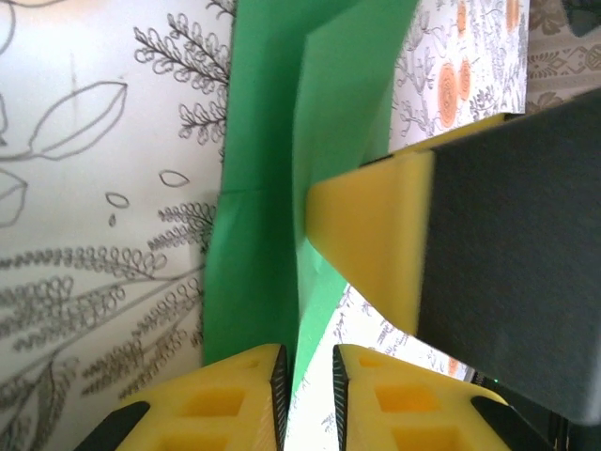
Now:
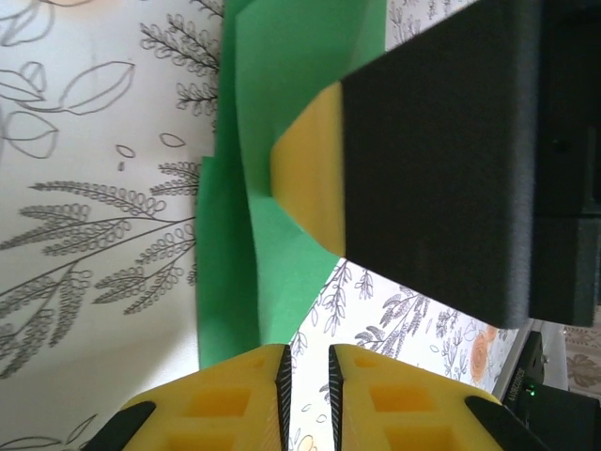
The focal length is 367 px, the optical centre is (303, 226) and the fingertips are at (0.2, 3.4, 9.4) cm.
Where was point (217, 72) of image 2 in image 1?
[226, 87]
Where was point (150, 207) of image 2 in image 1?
[149, 265]
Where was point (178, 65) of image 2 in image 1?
[181, 81]
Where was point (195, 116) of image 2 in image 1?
[201, 144]
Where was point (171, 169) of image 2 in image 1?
[173, 215]
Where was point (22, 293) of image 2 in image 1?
out of view
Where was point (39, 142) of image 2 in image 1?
[4, 203]
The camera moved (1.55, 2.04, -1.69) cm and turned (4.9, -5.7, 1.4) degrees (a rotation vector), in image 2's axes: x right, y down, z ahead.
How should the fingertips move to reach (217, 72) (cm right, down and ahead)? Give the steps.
Same point in image 1: (226, 87)
Lens distortion: small
Without the rotation = (226, 87) rotated by (-4.9, 5.7, -1.4) degrees = (262, 125)
Disparity in y = 125 - 72 = 53 px
Pixels from centre = 125 - 226 = -101 px
Depth = (focal length × move down - pixels from centre × move ahead) / disparity = (367 × 2.04 - (-101) × (-1.69)) / 53 = (748.68 - 170.69) / 53 = 577.99 / 53 = 10.9 cm
Right of the camera = (x - centre x) × depth / focal length = (217 - 303) × 10.9 / 367 = -2.6 cm
Down from the camera = (y - centre y) × depth / focal length = (72 - 226) × 10.9 / 367 = -4.6 cm
Offset = (right, down, depth) - fingertips = (-2.6, -4.6, 10.9) - (0.2, 3.4, 9.4) = (-2.8, -8.0, 1.5) cm
Is that point where the fingertips would close? no
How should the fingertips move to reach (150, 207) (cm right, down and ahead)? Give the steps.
Same point in image 1: (149, 265)
Lens distortion: small
Without the rotation = (149, 265) rotated by (-4.9, 5.7, -1.4) degrees = (190, 298)
Disparity in y = 298 - 207 = 91 px
Pixels from centre = 298 - 226 = 72 px
Depth = (focal length × move down - pixels from centre × move ahead) / disparity = (367 × 2.04 - 72 × (-1.69)) / 91 = (748.68 - (-121.68)) / 91 = 870.36 / 91 = 9.6 cm
Right of the camera = (x - centre x) × depth / focal length = (150 - 303) × 9.6 / 367 = -4.0 cm
Down from the camera = (y - centre y) × depth / focal length = (207 - 226) × 9.6 / 367 = -0.5 cm
Offset = (right, down, depth) - fingertips = (-4.0, -0.5, 9.6) - (0.2, 3.4, 9.4) = (-4.2, -3.9, 0.2) cm
Is that point where the fingertips would close? no
